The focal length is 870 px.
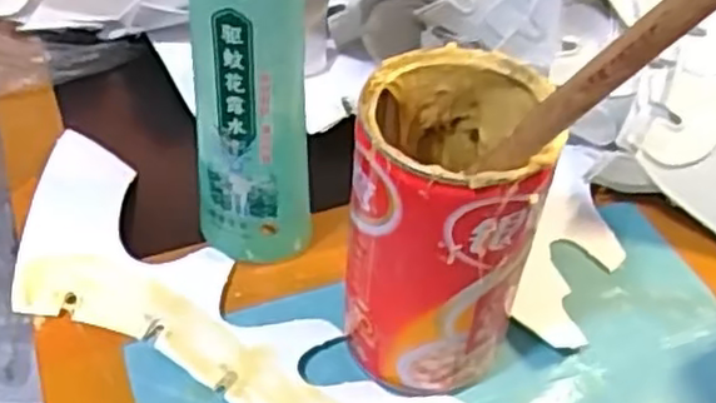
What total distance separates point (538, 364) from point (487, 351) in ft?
0.128

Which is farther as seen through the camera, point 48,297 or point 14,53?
point 14,53

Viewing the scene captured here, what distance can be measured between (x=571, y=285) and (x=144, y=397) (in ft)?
0.611

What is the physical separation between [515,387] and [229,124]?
152 mm

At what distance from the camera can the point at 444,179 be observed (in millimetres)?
253

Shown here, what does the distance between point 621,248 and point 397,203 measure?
6.38 inches

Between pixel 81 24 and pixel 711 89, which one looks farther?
pixel 81 24

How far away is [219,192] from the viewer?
13.96 inches

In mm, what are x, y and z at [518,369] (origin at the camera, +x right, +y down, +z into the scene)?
(64, 67, 348)

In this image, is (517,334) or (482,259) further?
(517,334)

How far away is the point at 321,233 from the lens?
397 millimetres

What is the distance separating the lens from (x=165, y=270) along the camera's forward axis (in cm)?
36.5

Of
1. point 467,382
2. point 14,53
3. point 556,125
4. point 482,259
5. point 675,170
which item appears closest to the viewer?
point 556,125

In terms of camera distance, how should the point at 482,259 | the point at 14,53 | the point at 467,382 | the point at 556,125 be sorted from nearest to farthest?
the point at 556,125
the point at 482,259
the point at 467,382
the point at 14,53

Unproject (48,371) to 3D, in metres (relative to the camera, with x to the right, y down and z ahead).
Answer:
(-0.122, 0.067, 0.340)

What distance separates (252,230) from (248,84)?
7.9cm

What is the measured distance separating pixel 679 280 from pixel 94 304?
25.0 centimetres

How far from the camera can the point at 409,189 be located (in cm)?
26.0

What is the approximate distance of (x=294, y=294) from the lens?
36.9 cm

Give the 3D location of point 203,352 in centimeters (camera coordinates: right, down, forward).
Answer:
(-6.1, 6.0, 34.4)

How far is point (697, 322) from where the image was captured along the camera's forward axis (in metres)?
0.365

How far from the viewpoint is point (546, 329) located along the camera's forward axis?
35.0 cm

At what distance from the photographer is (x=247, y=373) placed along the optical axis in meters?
0.336
